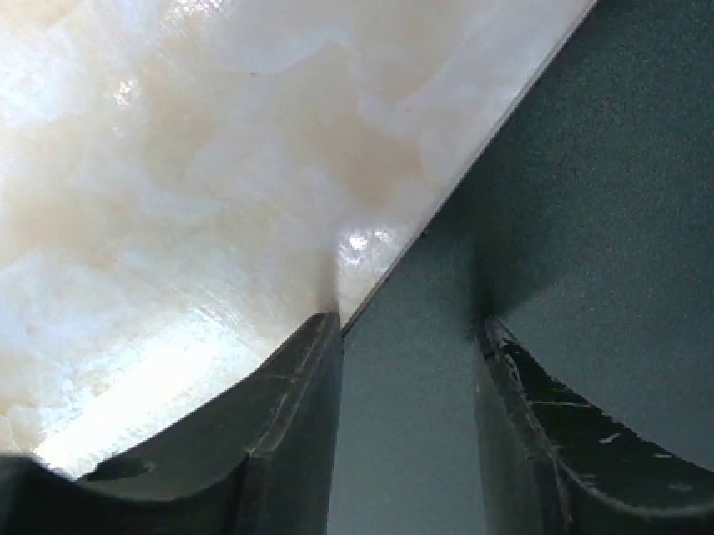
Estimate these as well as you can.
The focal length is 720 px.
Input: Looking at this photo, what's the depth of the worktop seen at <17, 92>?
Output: 12.2 centimetres.
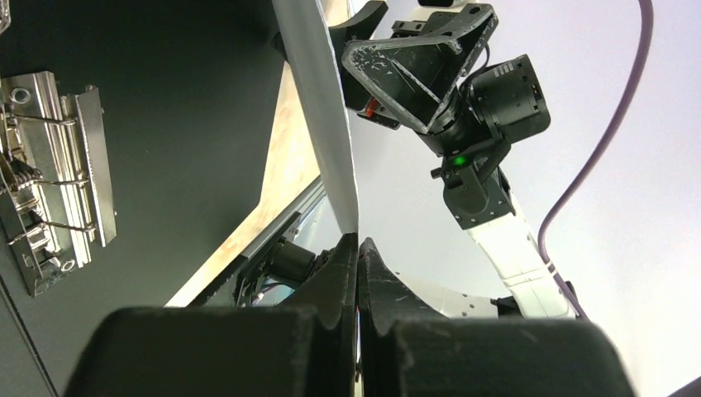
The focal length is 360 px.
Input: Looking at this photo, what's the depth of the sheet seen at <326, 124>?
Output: 11.7 centimetres.
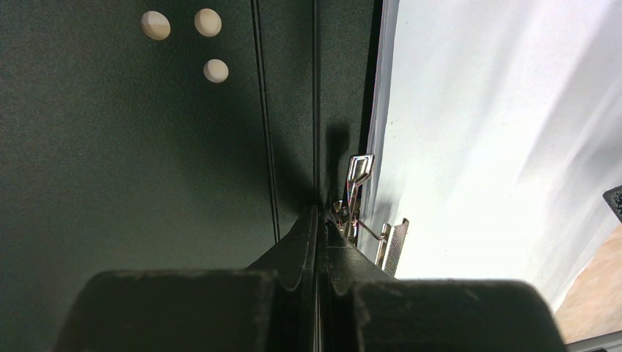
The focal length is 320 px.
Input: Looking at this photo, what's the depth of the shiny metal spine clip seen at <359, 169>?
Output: 13.9 centimetres.
